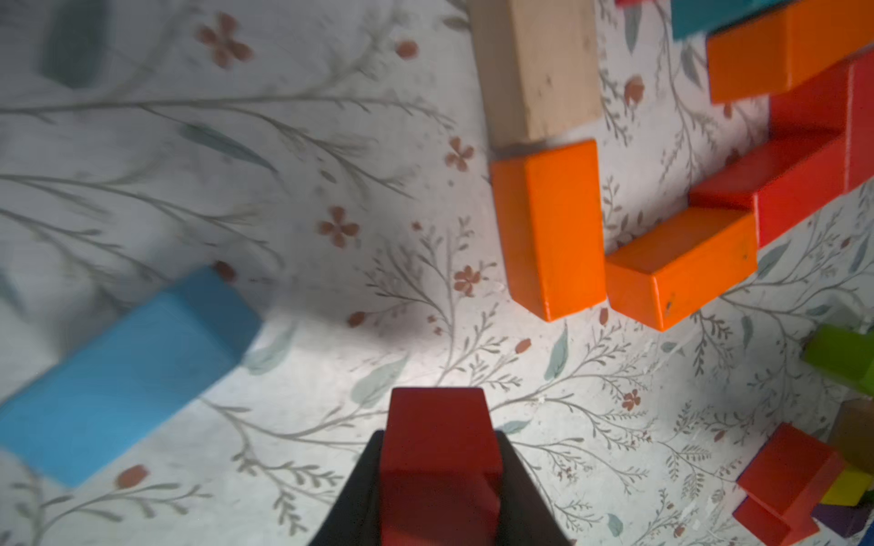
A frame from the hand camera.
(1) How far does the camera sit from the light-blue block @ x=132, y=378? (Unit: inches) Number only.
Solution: 3.3
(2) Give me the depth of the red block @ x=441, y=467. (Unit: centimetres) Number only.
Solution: 7.1
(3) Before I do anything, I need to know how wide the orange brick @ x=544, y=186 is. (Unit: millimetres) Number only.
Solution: 38
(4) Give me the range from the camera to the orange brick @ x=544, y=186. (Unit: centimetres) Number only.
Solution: 10.5
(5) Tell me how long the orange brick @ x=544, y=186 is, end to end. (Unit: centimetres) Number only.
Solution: 5.8
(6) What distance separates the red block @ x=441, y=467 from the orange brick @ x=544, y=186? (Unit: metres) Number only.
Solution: 0.085
